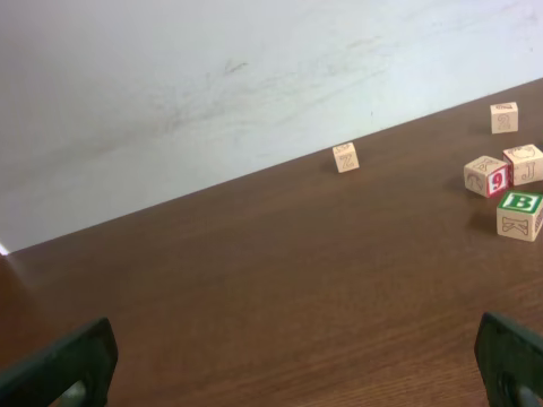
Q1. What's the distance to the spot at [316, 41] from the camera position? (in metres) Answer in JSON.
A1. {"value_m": 0.542}

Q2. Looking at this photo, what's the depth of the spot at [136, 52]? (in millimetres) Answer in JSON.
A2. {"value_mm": 549}

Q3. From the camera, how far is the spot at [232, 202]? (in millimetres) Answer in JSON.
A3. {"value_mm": 574}

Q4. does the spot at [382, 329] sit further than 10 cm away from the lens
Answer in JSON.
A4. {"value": true}

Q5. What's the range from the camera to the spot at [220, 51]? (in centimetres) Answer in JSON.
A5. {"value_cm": 54.8}

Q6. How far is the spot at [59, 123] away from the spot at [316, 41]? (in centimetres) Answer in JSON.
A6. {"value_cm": 42.0}

